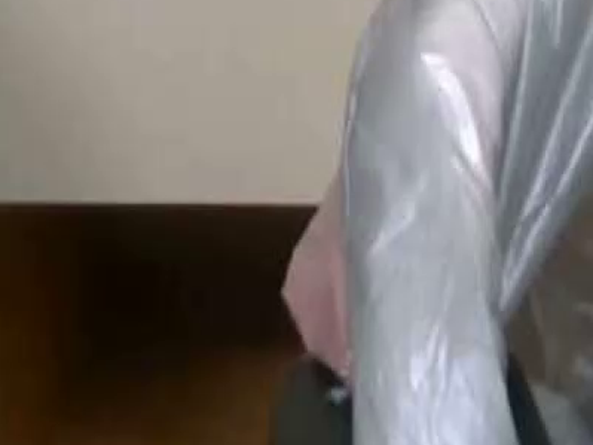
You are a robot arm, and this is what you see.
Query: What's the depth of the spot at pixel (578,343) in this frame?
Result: 7.4 in
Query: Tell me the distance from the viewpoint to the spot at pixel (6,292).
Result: 18.9 in
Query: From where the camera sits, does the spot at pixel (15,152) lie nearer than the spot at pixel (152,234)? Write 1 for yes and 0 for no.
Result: 1
